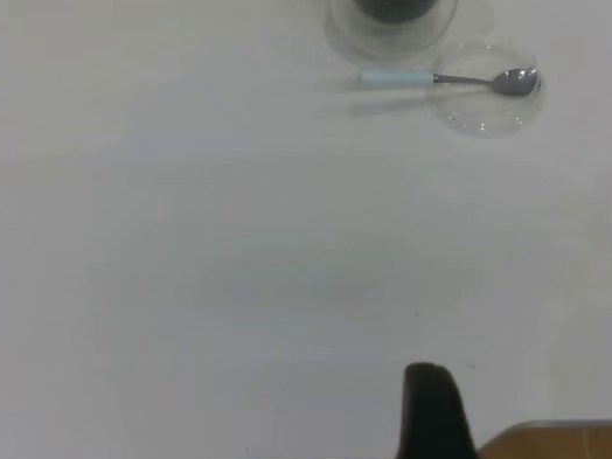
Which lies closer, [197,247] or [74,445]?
[74,445]

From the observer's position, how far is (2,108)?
0.577 m

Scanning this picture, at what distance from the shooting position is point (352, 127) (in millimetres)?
558

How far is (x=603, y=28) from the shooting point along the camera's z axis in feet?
1.940

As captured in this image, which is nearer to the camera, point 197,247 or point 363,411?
point 363,411

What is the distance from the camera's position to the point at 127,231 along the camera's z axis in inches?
20.59

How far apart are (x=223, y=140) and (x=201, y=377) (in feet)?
0.614

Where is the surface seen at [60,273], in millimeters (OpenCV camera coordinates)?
(-174, 32, 510)

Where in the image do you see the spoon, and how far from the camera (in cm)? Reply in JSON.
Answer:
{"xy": [447, 78], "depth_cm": 57.3}

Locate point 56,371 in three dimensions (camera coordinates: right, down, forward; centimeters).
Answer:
(-16.5, 9.5, 47.8)

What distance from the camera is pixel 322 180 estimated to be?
53.7 centimetres

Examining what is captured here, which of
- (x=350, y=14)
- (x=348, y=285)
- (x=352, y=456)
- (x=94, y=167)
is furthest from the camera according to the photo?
(x=350, y=14)

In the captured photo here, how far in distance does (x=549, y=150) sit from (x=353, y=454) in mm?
270

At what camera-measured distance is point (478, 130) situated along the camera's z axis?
551 mm

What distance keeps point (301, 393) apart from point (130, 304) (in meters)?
0.135

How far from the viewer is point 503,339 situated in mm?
475

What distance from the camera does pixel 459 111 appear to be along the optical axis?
559 mm

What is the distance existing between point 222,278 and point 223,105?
0.149 metres
